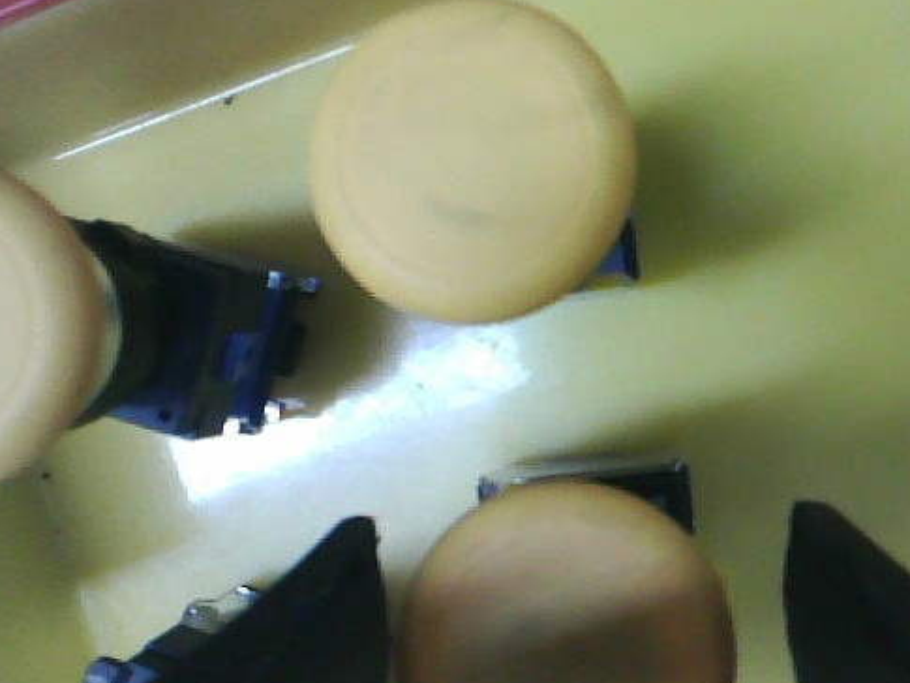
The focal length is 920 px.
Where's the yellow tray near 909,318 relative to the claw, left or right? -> right
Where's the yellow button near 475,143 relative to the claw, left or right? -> left
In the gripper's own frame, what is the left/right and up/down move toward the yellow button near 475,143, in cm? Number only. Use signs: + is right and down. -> (-1.5, -5.3)
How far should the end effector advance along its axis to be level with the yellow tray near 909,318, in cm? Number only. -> 6.8
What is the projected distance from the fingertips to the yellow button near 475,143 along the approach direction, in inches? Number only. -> 0.4
